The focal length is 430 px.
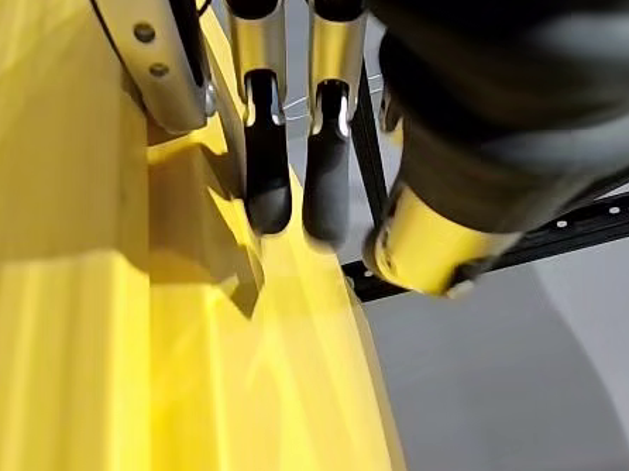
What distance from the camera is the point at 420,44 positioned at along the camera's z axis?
5.9cm

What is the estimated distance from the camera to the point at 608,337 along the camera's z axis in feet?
2.21

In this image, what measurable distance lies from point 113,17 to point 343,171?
6.9 cm

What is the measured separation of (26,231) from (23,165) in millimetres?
17

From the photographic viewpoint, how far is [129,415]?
0.237 ft

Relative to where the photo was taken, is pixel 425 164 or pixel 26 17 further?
pixel 26 17

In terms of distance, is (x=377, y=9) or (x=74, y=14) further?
(x=74, y=14)

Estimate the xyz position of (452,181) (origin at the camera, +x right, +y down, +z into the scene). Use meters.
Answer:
(0.022, -0.009, 0.066)

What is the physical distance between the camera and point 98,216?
0.09 m

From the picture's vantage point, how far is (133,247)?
0.09 metres

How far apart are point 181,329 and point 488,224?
5.9cm

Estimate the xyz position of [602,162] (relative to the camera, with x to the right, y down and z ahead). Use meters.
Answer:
(0.043, -0.011, 0.063)

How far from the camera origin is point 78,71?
0.10m

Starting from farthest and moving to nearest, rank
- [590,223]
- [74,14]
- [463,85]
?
[590,223], [74,14], [463,85]

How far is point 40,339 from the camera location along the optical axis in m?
0.09

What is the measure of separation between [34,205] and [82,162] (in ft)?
0.05

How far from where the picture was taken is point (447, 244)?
0.08 m

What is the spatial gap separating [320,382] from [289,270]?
0.128ft

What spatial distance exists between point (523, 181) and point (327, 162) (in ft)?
0.22

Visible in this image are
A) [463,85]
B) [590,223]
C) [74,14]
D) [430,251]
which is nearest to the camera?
[463,85]

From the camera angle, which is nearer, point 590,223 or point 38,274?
point 38,274

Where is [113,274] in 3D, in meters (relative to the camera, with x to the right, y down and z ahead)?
(-0.038, 0.007, 0.081)

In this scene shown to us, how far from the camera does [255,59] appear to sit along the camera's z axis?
4.62 inches
